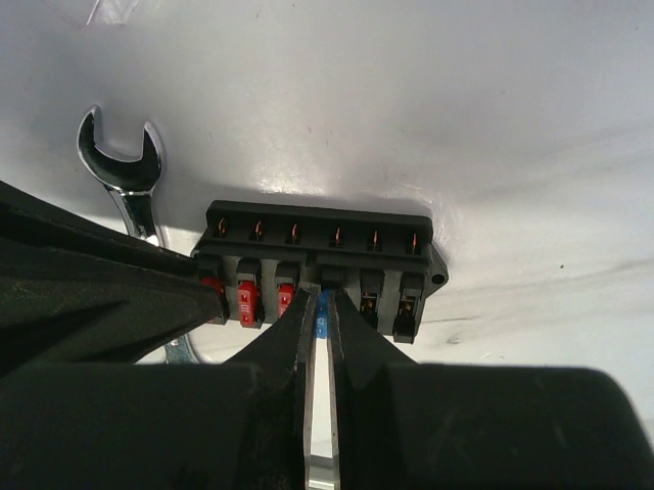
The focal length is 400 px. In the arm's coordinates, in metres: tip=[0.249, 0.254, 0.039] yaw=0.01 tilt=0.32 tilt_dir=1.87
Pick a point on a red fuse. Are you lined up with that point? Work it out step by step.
Red fuse: at (248, 291)
Where the gripper would land: (317, 280)
Error right in the image ≈ -0.025 m
Error up in the image ≈ -0.001 m
Image right, in the arm's axes = (cos(yaw), sin(yaw)) = (cos(0.01), sin(0.01)) = (1.000, 0.010)
Image up, in the arm's axes = (-sin(yaw), cos(yaw)) = (-0.010, 1.000)
Move = error right × image right + error up × image up = -0.025 × (1.000, 0.010) + (-0.001) × (-0.010, 1.000) = (-0.025, -0.001) m
New position = tip + move = (0.249, 0.254) + (-0.025, -0.001) = (0.224, 0.253) m
Length of the move = √((-0.025)² + (-0.001)²) = 0.025 m
Lined up (within 0.02 m)? 0.025 ≥ 0.02, so no
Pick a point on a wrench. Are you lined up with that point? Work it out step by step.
Wrench: at (128, 179)
Where the gripper would land: (317, 280)
Error right in the image ≈ -0.081 m
Error up in the image ≈ 0.031 m
Image right, in the arm's axes = (cos(yaw), sin(yaw)) = (cos(0.01), sin(0.01)) = (1.000, 0.010)
Image up, in the arm's axes = (-sin(yaw), cos(yaw)) = (-0.010, 1.000)
Move = error right × image right + error up × image up = -0.081 × (1.000, 0.010) + 0.031 × (-0.010, 1.000) = (-0.081, 0.030) m
New position = tip + move = (0.249, 0.254) + (-0.081, 0.030) = (0.168, 0.284) m
Length of the move = √((-0.081)² + 0.030²) = 0.086 m
Lined up (within 0.02 m)? 0.086 ≥ 0.02, so no
